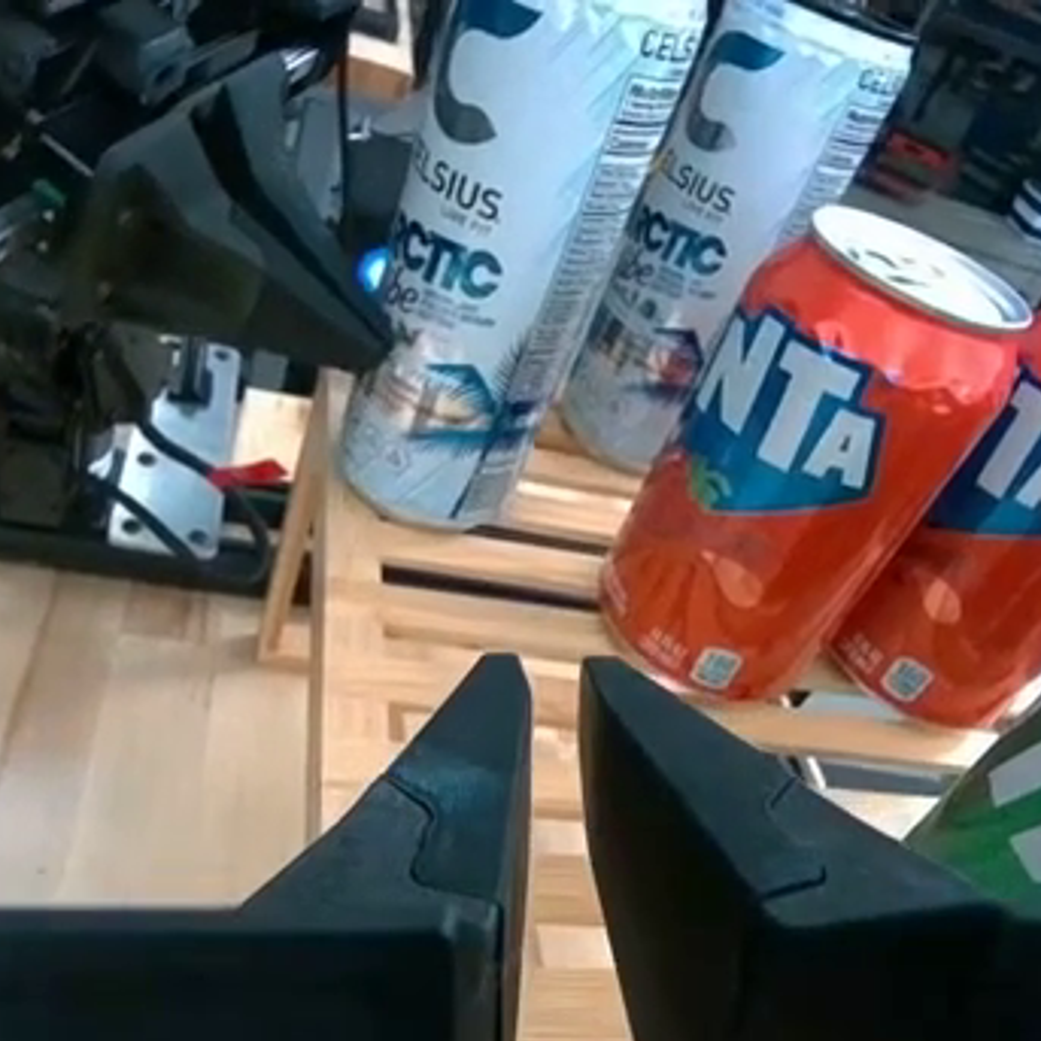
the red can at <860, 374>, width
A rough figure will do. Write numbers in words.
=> six centimetres
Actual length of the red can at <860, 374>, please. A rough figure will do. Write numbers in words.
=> twelve centimetres
